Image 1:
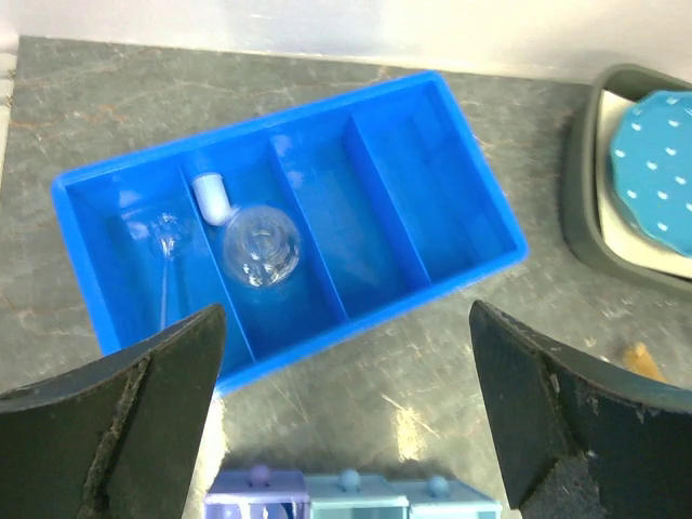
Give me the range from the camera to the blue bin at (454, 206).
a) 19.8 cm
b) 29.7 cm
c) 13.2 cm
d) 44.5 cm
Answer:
d) 44.5 cm
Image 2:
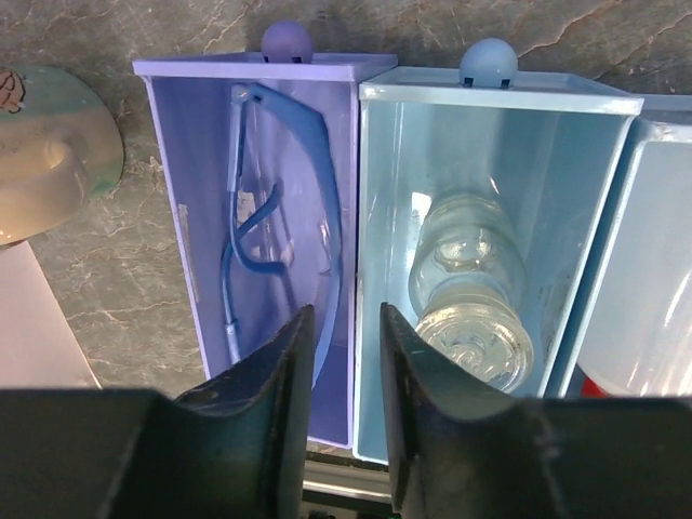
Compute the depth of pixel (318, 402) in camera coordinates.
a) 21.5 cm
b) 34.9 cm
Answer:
a) 21.5 cm
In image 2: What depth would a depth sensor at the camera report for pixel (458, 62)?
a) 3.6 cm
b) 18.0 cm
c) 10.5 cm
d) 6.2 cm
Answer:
b) 18.0 cm
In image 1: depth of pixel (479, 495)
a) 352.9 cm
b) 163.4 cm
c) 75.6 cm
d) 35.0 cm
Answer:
d) 35.0 cm
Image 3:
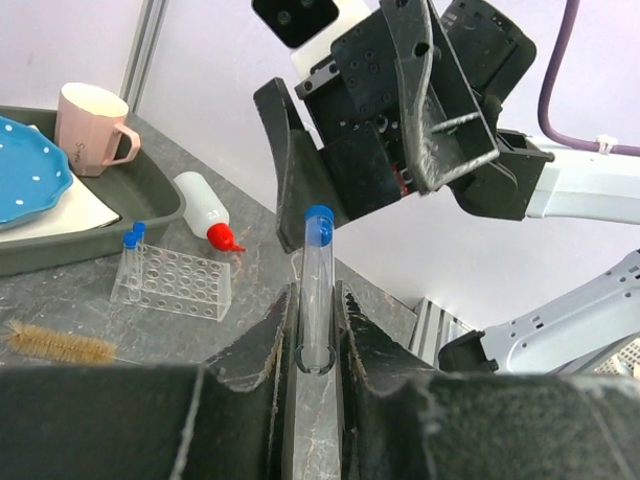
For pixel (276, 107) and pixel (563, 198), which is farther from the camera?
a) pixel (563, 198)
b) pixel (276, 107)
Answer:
a) pixel (563, 198)
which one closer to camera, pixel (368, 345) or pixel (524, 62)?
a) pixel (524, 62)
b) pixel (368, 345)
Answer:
b) pixel (368, 345)
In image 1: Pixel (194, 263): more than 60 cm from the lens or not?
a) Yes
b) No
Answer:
b) No
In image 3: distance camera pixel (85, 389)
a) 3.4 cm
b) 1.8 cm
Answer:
a) 3.4 cm
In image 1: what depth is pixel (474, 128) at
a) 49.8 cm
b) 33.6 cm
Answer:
a) 49.8 cm
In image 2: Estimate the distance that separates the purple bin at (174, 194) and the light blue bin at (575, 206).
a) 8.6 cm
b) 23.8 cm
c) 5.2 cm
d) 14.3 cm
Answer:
d) 14.3 cm
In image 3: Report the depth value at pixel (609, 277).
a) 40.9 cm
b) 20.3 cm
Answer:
a) 40.9 cm
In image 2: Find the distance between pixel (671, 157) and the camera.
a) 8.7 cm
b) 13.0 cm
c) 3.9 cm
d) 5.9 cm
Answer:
b) 13.0 cm
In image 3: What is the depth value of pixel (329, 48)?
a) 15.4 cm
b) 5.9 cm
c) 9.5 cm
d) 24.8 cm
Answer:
d) 24.8 cm
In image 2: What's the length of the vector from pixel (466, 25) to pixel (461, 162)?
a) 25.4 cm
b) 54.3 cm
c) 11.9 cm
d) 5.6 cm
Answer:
d) 5.6 cm
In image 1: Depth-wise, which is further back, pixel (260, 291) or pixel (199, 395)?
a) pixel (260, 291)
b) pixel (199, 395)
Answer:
a) pixel (260, 291)
